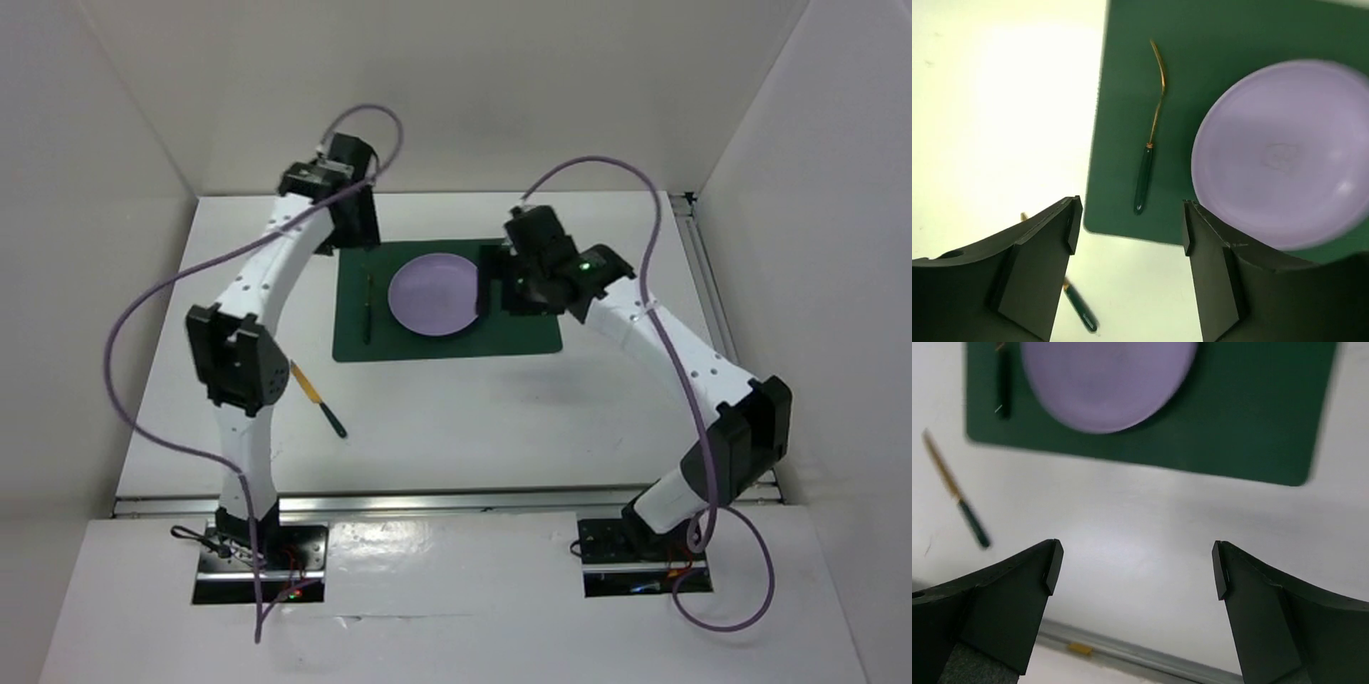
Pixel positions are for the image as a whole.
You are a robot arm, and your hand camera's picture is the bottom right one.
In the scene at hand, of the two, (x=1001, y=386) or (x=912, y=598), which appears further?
(x=1001, y=386)

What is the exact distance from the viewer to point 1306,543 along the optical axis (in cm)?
32.0

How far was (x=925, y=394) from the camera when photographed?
0.40 metres

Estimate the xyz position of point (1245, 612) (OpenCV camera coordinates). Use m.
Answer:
(0.038, 0.040, 0.108)

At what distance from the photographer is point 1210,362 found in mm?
304

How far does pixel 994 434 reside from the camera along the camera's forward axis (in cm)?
38.4

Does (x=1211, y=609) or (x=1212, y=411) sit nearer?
(x=1212, y=411)

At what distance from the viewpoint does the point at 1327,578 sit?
32.2 centimetres

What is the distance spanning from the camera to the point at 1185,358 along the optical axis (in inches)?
10.98

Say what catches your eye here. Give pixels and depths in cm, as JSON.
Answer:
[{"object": "metal rail", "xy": [1126, 652], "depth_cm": 40.9}]

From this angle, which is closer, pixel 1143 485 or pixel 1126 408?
pixel 1126 408

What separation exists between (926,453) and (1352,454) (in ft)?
1.85

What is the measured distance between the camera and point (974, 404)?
38.2 centimetres

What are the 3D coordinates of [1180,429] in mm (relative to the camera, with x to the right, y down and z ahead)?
(39, -95, 326)

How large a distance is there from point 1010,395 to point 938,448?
0.15 meters

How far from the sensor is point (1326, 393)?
28.5 centimetres

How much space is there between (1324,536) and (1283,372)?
0.608 feet

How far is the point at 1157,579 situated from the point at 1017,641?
10.88 inches
